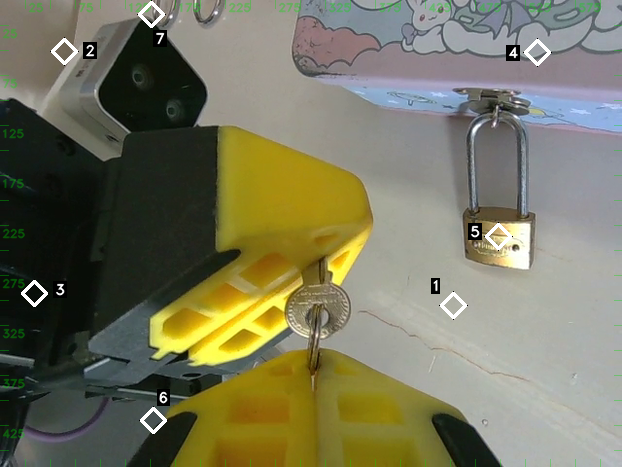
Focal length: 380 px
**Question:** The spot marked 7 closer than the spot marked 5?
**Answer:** No.

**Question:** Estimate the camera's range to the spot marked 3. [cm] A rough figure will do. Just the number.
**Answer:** 10

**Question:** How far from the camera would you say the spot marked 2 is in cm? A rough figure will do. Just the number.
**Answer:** 53

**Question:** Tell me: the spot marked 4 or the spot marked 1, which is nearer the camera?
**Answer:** spot marked 4

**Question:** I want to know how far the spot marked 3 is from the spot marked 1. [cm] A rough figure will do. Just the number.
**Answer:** 18

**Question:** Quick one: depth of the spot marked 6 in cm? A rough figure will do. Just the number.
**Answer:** 38

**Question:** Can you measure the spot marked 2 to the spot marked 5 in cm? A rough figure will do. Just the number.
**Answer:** 62

